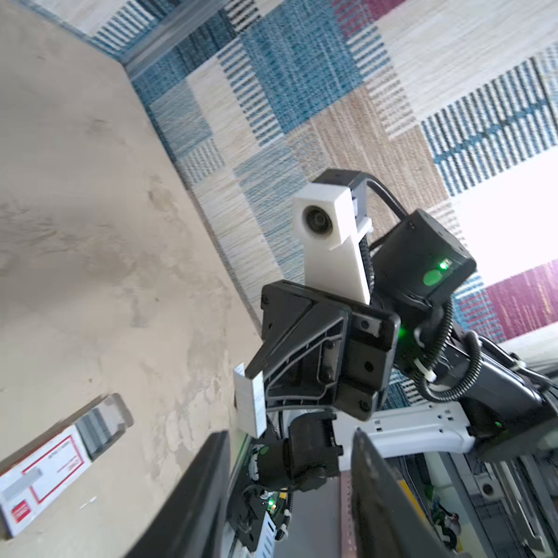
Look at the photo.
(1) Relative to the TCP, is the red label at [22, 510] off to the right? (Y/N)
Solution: N
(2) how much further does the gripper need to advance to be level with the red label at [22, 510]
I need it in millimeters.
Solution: ~70 mm
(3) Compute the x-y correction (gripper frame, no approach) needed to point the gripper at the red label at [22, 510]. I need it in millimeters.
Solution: left by 191 mm, down by 161 mm
